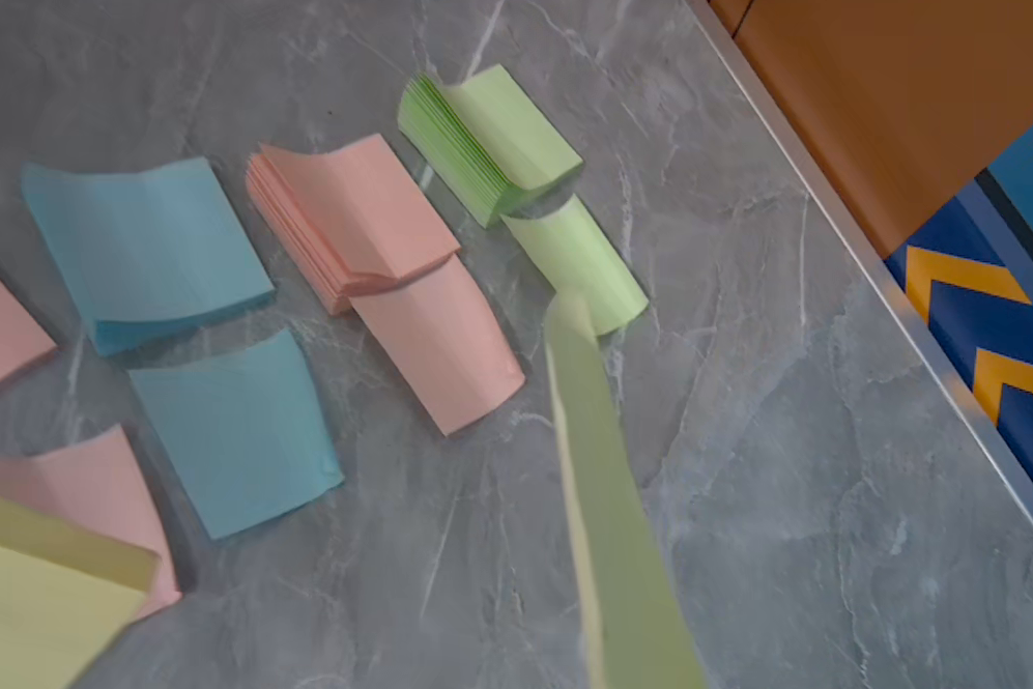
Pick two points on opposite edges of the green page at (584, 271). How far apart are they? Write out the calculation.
Actual size: about 7.6 cm
Edges: (545, 215), (624, 327)
Size in the image = sqrt((624 - 545)^2 + (327 - 215)^2) = 137 px
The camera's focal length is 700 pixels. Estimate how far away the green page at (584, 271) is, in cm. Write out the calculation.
Distance from the camera = focal length * actual size / size in the image = 700 * 7.6 / 137 = 38.8 cm
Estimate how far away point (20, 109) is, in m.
0.333
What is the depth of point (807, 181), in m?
0.489
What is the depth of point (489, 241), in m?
0.390
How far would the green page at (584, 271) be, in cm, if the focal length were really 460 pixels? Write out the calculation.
Distance from the camera = focal length * actual size / size in the image = 460 * 7.6 / 137 = 25.5 cm
